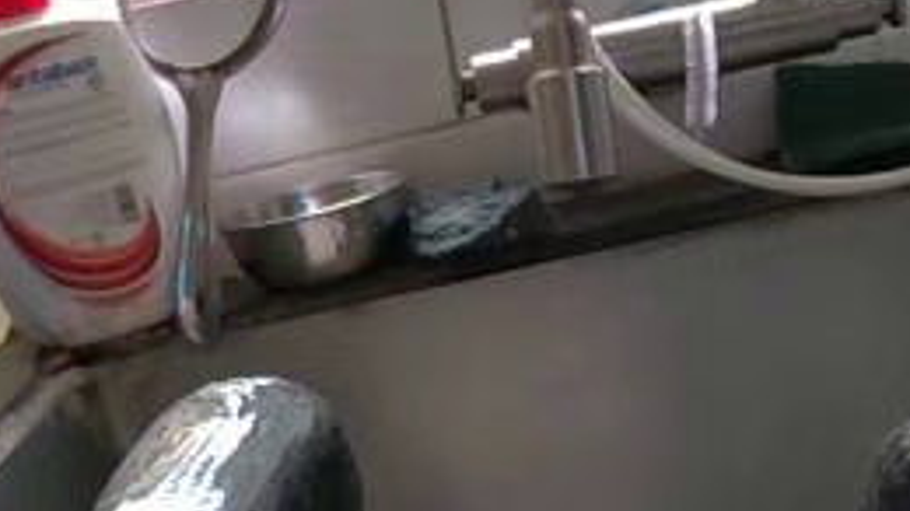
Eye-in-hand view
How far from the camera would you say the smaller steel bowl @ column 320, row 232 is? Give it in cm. Roughly 59.5 cm.
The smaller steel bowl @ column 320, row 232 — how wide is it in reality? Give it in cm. Roughly 7.7 cm.
